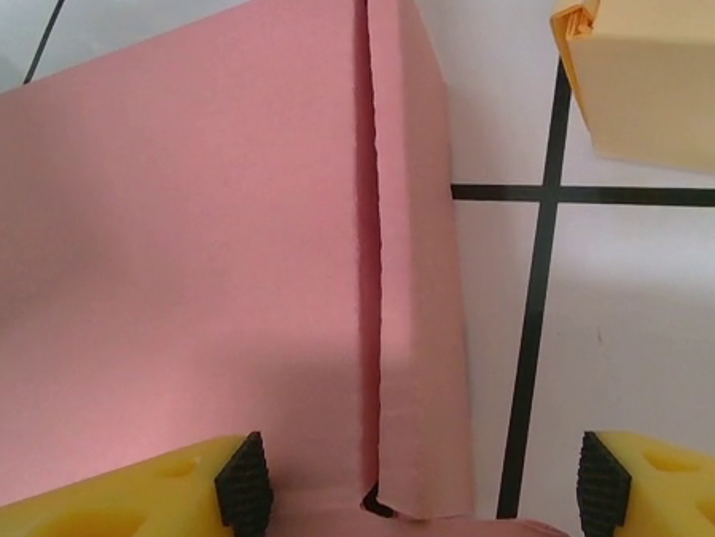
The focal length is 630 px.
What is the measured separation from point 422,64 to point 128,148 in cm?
6.5

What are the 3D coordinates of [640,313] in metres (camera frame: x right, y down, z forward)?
(0.055, 0.009, 0.118)

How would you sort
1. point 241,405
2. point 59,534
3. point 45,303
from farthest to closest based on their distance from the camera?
1. point 45,303
2. point 241,405
3. point 59,534

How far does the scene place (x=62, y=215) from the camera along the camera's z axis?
137 millimetres

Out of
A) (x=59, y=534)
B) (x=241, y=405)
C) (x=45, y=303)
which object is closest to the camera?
(x=59, y=534)

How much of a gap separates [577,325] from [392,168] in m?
0.050

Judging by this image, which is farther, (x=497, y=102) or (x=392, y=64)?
(x=497, y=102)

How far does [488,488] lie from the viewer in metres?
0.121

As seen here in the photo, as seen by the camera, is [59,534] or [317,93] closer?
[59,534]

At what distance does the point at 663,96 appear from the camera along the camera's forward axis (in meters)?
0.101

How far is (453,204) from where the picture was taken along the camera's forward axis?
142 mm

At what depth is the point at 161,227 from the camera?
123 millimetres

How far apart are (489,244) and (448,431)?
0.149 feet

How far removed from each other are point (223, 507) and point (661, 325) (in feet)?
0.275

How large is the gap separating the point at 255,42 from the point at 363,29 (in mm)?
24

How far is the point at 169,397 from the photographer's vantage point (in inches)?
4.31

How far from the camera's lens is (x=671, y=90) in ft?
0.325

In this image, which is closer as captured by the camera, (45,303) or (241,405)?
(241,405)

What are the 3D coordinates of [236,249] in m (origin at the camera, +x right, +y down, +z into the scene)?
(-0.021, -0.003, 0.113)

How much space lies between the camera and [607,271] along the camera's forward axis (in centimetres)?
12.3

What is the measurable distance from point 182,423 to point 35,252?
2.23 inches

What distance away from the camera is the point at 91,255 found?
12.9cm

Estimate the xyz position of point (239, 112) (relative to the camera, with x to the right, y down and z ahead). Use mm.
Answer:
(-23, -31, 124)
